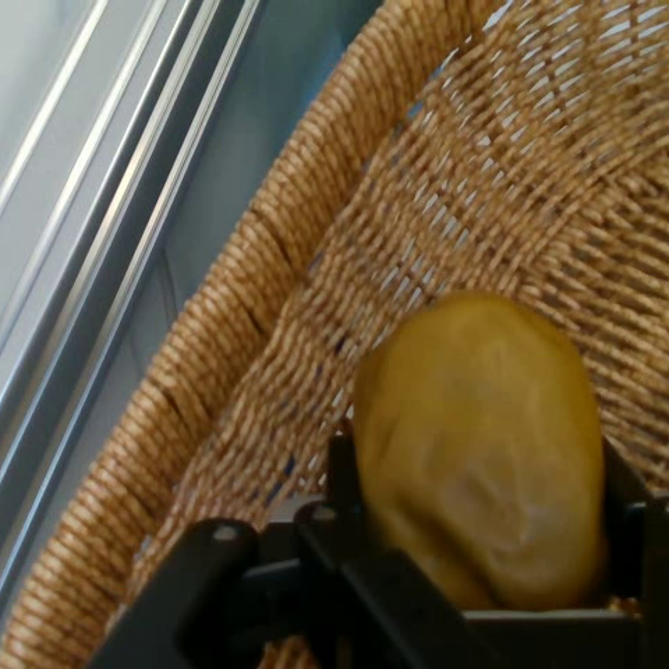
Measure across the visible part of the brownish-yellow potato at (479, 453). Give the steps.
True size: about 4.4 cm
Edge pixels: (359, 464), (600, 443)
Size in pixels = sqrt((600 - 359)^2 + (464 - 443)^2) = 242 px
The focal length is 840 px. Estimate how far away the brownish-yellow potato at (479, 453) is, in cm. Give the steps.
Distance = focal length * true size / size in pixels = 840 * 4.4 / 242 = 15.3 cm
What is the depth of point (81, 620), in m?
0.17
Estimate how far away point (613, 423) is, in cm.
21.4
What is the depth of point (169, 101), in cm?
37.2
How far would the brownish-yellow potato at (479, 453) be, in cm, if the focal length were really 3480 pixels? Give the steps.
Distance = focal length * true size / size in pixels = 3480 * 4.4 / 242 = 63.3 cm
